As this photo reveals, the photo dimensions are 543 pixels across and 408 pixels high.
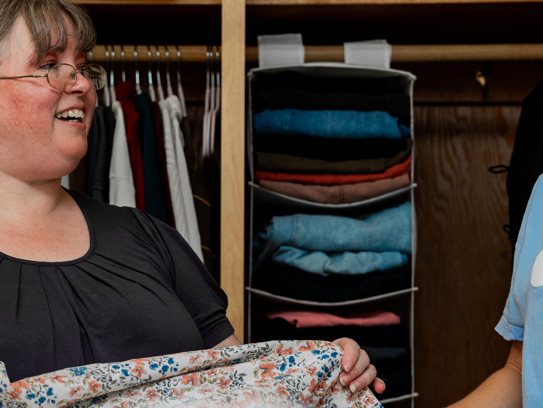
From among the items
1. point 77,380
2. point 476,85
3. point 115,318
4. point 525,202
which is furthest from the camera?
point 476,85

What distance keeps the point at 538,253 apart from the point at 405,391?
3.16ft

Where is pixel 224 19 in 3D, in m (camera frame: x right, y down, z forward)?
(-0.09, -0.37, 2.15)

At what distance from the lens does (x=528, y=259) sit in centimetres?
131

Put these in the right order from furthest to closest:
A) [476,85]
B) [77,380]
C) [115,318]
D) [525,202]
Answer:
[476,85] → [525,202] → [115,318] → [77,380]

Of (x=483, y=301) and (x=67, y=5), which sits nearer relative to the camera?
(x=67, y=5)

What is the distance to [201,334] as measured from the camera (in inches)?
58.8

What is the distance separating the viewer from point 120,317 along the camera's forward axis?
1.35 metres

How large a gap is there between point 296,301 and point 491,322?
0.65 m

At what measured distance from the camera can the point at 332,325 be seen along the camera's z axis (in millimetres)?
2166

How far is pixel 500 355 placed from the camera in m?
2.60

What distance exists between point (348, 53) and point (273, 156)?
10.8 inches

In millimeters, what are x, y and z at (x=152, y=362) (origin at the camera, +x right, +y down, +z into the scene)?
(-134, 179, 1184)

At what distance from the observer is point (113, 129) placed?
7.17 ft

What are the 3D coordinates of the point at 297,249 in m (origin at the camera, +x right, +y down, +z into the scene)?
(0.05, 0.10, 2.21)

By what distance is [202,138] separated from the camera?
236 centimetres

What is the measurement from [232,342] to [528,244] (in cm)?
45

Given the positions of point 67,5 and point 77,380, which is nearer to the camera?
point 77,380

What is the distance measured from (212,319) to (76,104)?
36 cm

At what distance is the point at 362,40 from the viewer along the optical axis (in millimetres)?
2524

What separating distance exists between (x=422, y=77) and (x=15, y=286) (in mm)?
1512

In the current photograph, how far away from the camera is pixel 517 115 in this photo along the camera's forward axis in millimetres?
2619

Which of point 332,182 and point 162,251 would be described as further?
point 332,182
